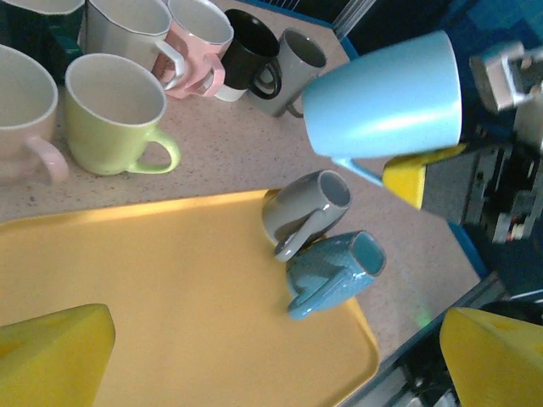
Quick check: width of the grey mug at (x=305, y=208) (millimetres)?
74 millimetres.
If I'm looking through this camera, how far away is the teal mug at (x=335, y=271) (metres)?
0.354 metres.
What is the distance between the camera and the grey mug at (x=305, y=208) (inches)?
14.9 inches.
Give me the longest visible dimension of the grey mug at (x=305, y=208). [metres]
0.118 metres.
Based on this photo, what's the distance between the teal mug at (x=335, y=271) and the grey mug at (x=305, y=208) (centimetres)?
7.8 centimetres.
